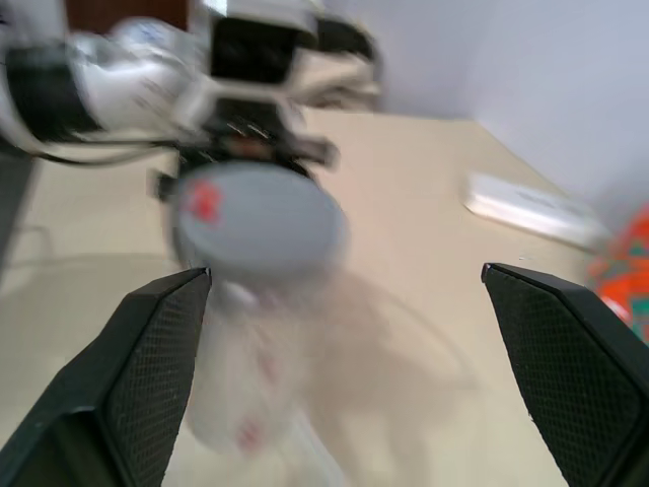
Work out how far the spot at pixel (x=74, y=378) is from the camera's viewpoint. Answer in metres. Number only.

0.059

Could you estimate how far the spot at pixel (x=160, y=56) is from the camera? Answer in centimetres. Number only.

22.7

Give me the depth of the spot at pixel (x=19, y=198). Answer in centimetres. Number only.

37.8

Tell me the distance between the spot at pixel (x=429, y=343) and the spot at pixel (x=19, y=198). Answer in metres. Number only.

0.406

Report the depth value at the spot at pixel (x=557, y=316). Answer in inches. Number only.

2.9

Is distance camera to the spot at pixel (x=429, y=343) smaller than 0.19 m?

Nope

